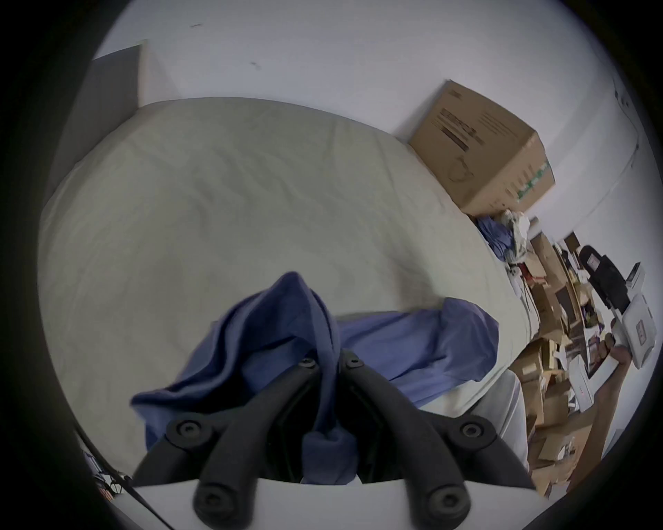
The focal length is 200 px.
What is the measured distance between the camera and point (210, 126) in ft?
1.319

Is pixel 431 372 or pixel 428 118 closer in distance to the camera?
pixel 431 372

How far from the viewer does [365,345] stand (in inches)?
9.28

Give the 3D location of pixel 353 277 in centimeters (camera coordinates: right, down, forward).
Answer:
(3.3, 1.9, 30.6)

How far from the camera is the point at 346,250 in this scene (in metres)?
0.330

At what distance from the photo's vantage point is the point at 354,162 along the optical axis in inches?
20.38

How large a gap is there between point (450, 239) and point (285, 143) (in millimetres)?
537

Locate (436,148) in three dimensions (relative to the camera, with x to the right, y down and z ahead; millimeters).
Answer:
(530, -593, 786)

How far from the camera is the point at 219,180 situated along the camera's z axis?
12.20 inches

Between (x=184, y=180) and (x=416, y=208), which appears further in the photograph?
(x=416, y=208)

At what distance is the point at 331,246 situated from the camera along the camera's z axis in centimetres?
32.2

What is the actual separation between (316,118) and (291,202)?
573 mm

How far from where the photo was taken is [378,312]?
0.290 m

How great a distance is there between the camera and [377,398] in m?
0.062

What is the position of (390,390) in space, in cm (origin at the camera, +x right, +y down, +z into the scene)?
(2.3, 5.0, 6.6)

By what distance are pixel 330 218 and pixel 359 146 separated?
0.438 meters

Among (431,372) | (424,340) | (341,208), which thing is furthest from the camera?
(341,208)

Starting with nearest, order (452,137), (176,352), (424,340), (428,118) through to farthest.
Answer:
(176,352) < (424,340) < (452,137) < (428,118)

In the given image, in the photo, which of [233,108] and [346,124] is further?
[346,124]

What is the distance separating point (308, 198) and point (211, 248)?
0.664ft

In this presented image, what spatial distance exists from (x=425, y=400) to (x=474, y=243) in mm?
575

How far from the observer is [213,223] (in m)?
0.263

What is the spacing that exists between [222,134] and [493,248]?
103.0cm
